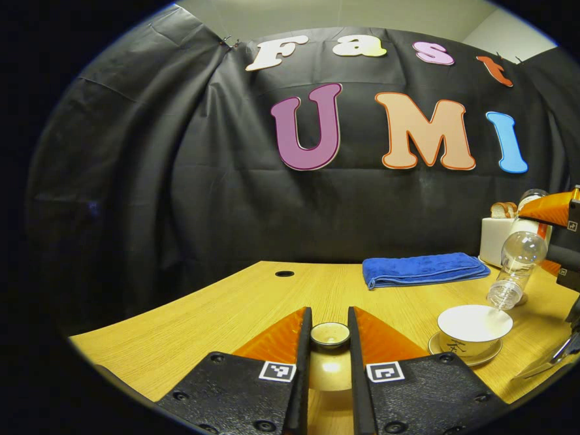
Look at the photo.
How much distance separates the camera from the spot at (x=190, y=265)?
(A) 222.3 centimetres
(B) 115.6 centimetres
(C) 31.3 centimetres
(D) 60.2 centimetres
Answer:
D
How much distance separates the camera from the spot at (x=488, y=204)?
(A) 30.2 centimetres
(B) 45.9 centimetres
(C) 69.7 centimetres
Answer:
B
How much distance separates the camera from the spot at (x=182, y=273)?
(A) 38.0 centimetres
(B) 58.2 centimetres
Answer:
B
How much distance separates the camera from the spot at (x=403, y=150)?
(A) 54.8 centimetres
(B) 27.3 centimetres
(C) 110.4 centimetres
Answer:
A
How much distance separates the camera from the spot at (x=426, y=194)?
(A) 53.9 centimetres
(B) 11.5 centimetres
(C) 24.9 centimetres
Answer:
A
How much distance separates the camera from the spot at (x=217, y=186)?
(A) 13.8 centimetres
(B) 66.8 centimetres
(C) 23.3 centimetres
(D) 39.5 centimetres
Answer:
B
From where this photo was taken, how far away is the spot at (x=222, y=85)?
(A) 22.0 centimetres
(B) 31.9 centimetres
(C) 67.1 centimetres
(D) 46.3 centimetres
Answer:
C
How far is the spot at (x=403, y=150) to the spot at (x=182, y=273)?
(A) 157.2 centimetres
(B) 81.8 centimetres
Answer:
B
